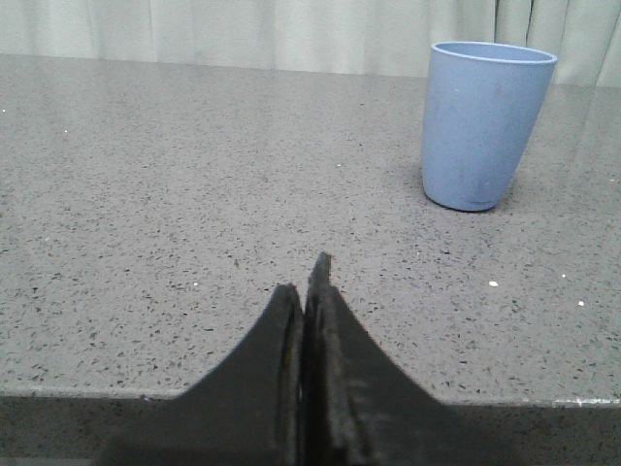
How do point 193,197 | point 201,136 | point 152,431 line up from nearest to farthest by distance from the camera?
1. point 152,431
2. point 193,197
3. point 201,136

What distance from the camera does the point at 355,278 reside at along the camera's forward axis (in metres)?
0.260

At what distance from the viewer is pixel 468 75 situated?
0.946 ft

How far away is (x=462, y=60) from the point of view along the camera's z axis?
0.287 m

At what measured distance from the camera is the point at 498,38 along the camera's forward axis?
739mm

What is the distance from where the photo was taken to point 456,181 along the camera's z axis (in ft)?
1.077

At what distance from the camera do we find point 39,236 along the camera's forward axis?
280 mm

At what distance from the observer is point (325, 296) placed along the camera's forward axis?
0.111 meters

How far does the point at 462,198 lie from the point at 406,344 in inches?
5.96

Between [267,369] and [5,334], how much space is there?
0.183 metres

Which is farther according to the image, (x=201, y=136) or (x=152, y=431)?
(x=201, y=136)

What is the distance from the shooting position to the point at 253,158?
1.344ft

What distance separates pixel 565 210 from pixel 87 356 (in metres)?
0.325

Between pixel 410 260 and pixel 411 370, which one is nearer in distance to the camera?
pixel 411 370

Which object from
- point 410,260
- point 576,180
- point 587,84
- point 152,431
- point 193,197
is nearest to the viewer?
point 152,431

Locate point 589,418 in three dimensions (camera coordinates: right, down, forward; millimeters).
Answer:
(112, 83, 192)

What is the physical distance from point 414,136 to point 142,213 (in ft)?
0.967

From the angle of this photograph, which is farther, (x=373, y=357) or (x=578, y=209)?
(x=578, y=209)

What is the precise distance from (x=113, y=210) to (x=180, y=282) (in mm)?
99

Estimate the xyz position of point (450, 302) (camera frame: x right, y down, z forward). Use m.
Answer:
(0.072, 0.047, 0.245)

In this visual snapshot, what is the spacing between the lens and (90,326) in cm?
21.5

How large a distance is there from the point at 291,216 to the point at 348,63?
0.507 metres

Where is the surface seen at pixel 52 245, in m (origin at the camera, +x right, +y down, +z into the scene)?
(-0.147, 0.019, 0.273)
